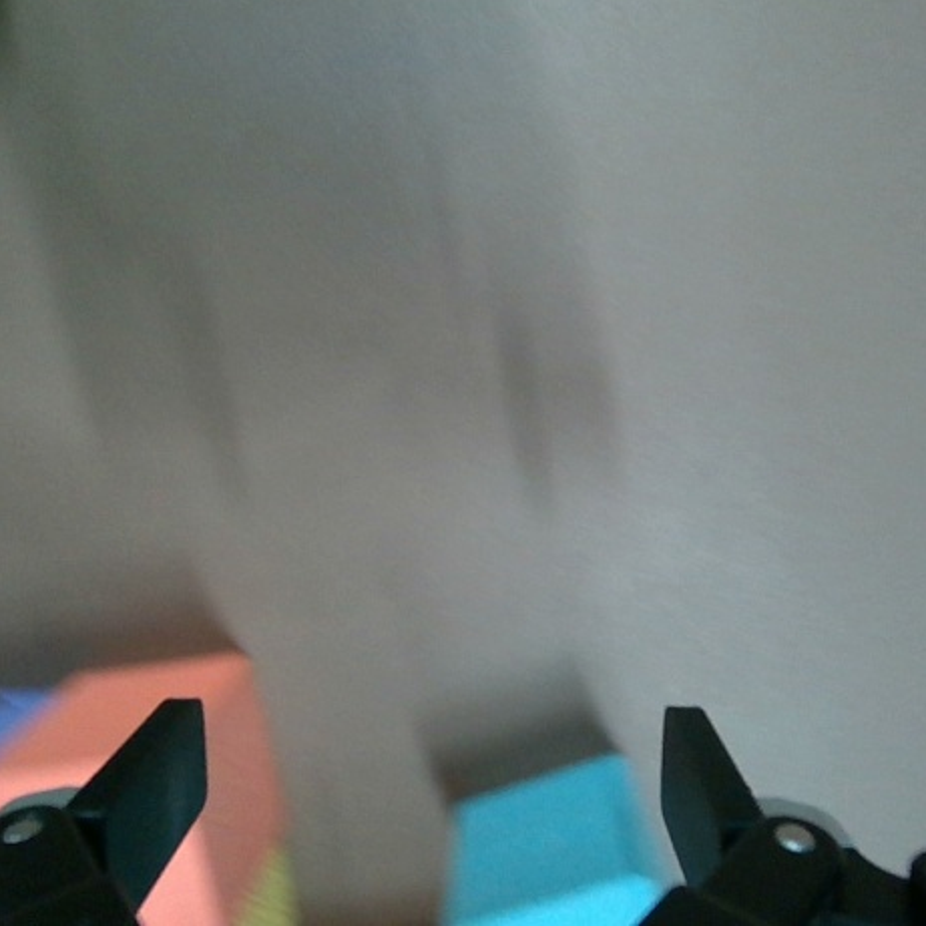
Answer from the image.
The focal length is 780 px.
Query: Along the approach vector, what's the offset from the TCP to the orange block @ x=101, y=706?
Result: About 7.5 centimeters.
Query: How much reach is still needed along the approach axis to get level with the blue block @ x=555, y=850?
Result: About 5.0 centimeters.
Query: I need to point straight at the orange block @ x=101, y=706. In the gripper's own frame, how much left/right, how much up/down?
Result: 10.9 centimeters left / 2.4 centimeters down.
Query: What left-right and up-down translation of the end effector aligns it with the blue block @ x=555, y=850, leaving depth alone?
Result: 3.0 centimeters right / 5.5 centimeters down.
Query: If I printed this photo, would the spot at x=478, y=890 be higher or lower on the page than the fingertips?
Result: Lower.
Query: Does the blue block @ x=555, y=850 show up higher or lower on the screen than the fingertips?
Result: Lower.
